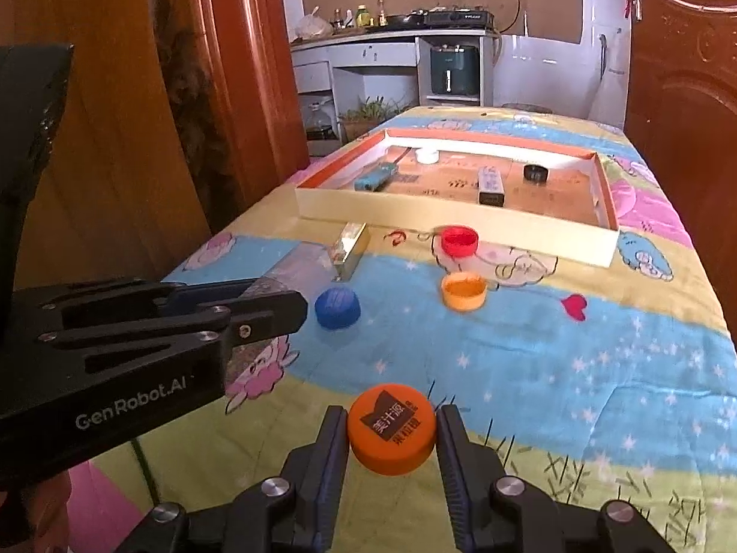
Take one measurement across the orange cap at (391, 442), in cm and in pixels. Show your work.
Real size ≈ 3.0 cm
Opposite edges: (391, 383), (391, 475)
Size in pixels = 475 - 383 = 92 px
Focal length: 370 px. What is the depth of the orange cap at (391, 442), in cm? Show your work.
Depth = focal length * real size / size in pixels = 370 * 3.0 / 92 = 12.1 cm
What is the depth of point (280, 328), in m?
0.15
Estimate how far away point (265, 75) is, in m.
0.37
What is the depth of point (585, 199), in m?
0.35
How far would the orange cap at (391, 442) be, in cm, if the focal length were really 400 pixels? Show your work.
Depth = focal length * real size / size in pixels = 400 * 3.0 / 92 = 13.0 cm
